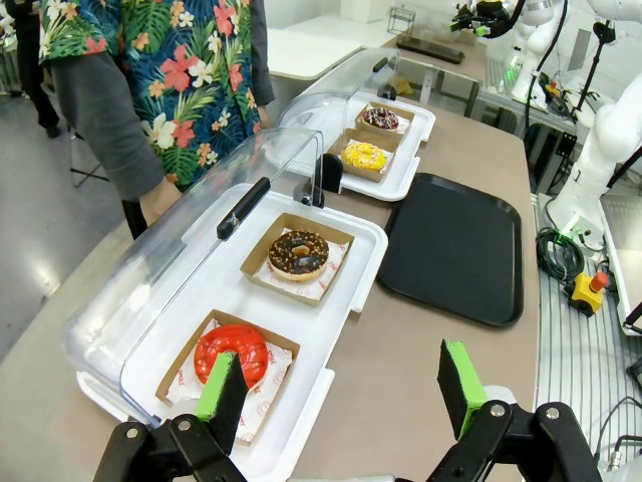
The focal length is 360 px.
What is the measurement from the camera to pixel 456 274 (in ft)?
1.94

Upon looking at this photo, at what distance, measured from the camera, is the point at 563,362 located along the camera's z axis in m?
0.63

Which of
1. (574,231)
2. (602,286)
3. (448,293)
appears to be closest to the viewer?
(448,293)

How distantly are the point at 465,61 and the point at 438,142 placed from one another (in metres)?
0.93

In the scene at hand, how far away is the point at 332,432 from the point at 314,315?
167 millimetres

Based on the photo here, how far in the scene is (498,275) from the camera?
0.60 m

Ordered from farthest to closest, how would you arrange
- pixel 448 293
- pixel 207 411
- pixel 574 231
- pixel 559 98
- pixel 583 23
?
pixel 583 23, pixel 559 98, pixel 574 231, pixel 448 293, pixel 207 411

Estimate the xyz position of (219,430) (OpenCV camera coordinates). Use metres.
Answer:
(-0.033, 0.059, 0.103)

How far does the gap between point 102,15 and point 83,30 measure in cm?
4.2

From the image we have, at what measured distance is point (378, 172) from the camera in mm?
717

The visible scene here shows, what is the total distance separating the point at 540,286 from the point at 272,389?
0.71 m

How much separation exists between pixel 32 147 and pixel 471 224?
10.482 ft

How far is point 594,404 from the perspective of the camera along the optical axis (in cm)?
55.3

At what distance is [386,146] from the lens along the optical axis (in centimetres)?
82.8

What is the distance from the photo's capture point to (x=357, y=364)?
46.9cm

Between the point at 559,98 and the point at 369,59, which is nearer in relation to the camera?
the point at 369,59

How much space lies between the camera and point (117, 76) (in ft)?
1.42

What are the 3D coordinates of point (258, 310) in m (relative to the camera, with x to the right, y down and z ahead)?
(-0.089, 0.091, 0.507)

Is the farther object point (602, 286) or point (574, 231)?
point (574, 231)

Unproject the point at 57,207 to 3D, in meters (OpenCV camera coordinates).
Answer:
(-1.610, -0.239, 1.810)

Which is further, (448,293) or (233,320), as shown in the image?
(448,293)

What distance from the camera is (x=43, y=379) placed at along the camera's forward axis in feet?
3.49

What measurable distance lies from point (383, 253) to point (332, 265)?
8.6 centimetres
